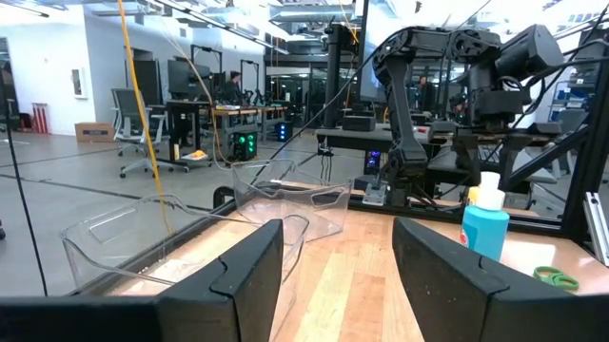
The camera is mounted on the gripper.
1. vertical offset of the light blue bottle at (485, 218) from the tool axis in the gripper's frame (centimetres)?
Move 12.1 centimetres down.
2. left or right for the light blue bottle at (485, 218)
That's right.
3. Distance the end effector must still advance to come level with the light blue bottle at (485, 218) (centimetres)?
Something like 23.6 centimetres.
